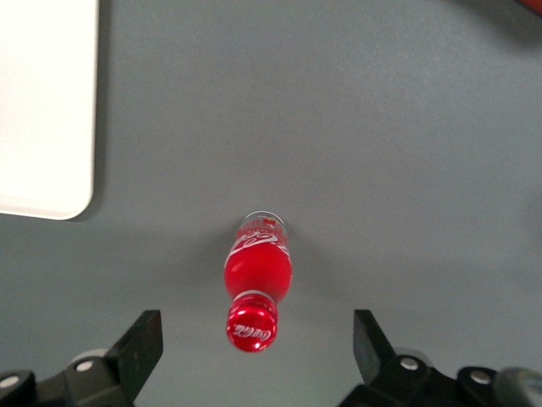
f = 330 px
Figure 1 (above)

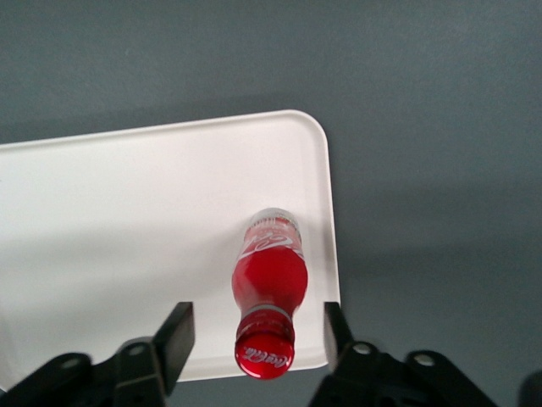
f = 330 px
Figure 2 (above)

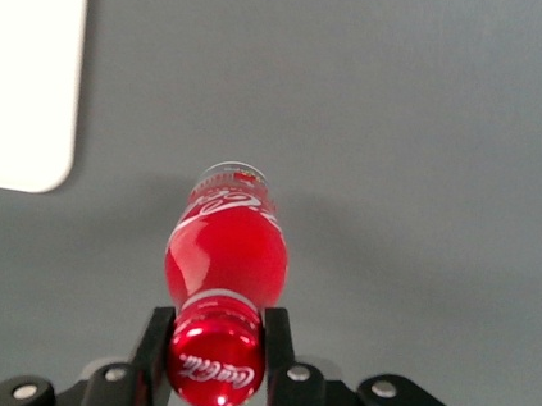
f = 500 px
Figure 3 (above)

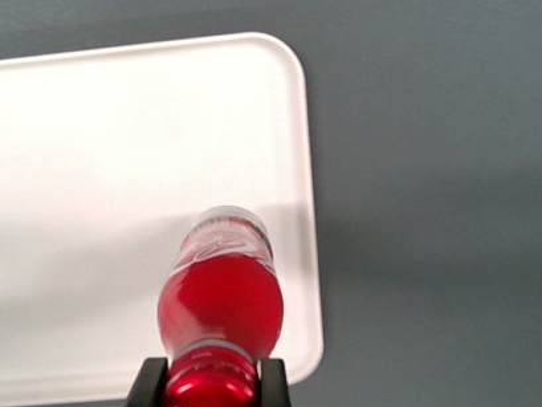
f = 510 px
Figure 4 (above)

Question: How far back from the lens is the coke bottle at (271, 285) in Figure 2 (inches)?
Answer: Approximately 7.7 inches.

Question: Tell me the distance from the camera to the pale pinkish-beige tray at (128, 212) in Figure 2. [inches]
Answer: It's 12.6 inches away.

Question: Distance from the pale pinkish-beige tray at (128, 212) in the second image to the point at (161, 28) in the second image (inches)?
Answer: Roughly 6.9 inches.

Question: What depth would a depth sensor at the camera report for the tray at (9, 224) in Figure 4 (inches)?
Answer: Estimated at 14.6 inches.

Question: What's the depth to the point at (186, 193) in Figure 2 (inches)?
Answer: 12.5 inches or so.

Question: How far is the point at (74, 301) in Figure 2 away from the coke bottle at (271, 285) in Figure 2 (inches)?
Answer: About 10.1 inches, straight-line.

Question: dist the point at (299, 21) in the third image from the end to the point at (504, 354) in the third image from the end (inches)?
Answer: About 16.2 inches, straight-line.

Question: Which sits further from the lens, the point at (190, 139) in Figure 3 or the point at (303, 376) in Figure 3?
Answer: The point at (190, 139) in Figure 3 is further away.

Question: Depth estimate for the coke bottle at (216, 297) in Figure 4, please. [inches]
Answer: That's 7.6 inches.

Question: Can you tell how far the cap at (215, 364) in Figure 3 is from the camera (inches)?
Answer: I'd estimate 5.8 inches.

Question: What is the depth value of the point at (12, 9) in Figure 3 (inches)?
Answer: Looks like 14.9 inches.

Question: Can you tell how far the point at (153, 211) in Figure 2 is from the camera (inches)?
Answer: Maybe 12.7 inches.

